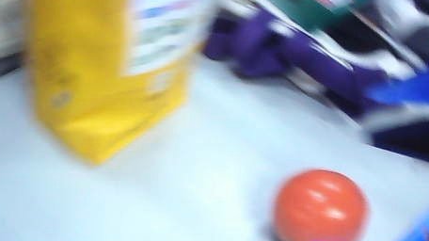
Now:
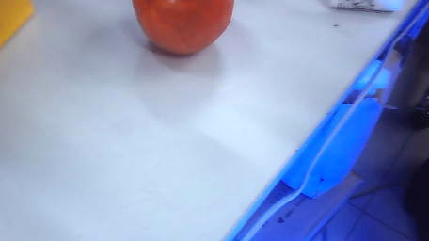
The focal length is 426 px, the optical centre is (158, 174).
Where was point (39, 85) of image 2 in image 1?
[185, 156]
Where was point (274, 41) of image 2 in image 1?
[367, 170]
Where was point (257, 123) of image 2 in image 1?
hidden
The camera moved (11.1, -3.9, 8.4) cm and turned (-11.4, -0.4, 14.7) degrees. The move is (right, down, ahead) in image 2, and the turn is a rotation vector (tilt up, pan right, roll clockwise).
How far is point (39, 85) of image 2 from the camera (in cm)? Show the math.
In image 1: (185, 156)
Lens distortion: small
With the camera's turn undone = (185, 156) rotated by (11.4, 0.4, -14.7) degrees = (172, 63)
Parallax in x = 172 - 39 = 133 px
Pixels from centre = 172 - 158 = 14 px
Depth = (focal length × move right - pixels from centre × move ahead) / parallax = (426 × 11.1 - 14 × 8.4) / 133 = (4728.6 - 117.6) / 133 = 4611 / 133 = 34.7 cm
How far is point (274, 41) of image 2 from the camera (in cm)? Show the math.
In image 1: (367, 170)
Lens distortion: small
With the camera's turn undone = (367, 170) rotated by (11.4, 0.4, -14.7) degrees = (359, 29)
Parallax in x = 359 - 274 = 85 px
Pixels from centre = 359 - 158 = 201 px
Depth = (focal length × move right - pixels from centre × move ahead) / parallax = (426 × 11.1 - 201 × 8.4) / 85 = (4728.6 - 1688.4) / 85 = 3040.2 / 85 = 35.8 cm
